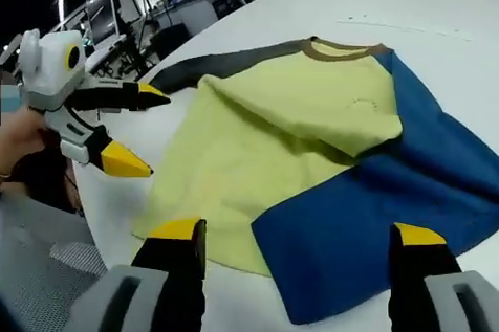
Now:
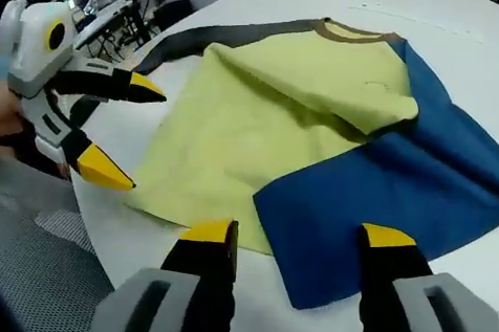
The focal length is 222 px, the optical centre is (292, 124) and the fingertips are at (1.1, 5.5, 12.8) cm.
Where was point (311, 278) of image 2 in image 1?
[308, 296]
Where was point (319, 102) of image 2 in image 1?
[305, 130]
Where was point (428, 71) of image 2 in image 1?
[415, 82]
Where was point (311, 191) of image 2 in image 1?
[305, 216]
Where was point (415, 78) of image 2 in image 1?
[401, 91]
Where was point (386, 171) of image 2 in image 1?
[375, 192]
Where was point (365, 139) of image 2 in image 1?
[353, 162]
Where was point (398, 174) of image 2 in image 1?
[389, 193]
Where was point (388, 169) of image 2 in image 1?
[377, 189]
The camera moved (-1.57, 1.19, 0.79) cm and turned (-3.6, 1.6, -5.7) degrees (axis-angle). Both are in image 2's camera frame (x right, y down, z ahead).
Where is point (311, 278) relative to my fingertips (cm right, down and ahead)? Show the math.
In image 1: (308, 296)
Lens distortion: too large to triangulate
Estimated depth ≈ 10.6 cm
Right of the camera ≈ 1.1 cm
Down from the camera ≈ 9.0 cm
Offset = (right, down, depth) − fingertips = (1.1, 9.0, 10.6) − (1.1, 5.5, 12.8) = (0.0, 3.5, -2.2) cm
Would the fingertips close on that exact spot? no
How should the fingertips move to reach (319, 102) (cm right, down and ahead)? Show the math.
In image 1: (305, 130)
Lens distortion: small
With the camera's turn undone = (305, 130) rotated by (3.6, -1.6, 5.7) degrees = (299, 117)
Parallax in x = 299 − 319 = -20 px
Pixels from centre = 299 − 292 = 7 px
Depth = (focal length × move right − pixels from centre × move ahead) ÷ parallax = (222 × (-1.57) − 7 × 0.79) ÷ (-20) = (-348.54 − 5.53) ÷ (-20) = -354.07 ÷ (-20) = 17.7 cm
Right of the camera = (x − centre x) × depth ÷ focal length = (319 − 292) × 17.7 ÷ 222 = 2.2 cm
Down from the camera = (y − centre y) × depth ÷ focal length = (102 − 124) × 17.7 ÷ 222 = -1.8 cm
Offset = (right, down, depth) − fingertips = (2.2, -1.8, 17.7) − (1.1, 5.5, 12.8) = (1.1, -7.3, 4.9) cm
Would the fingertips close on that exact spot? no
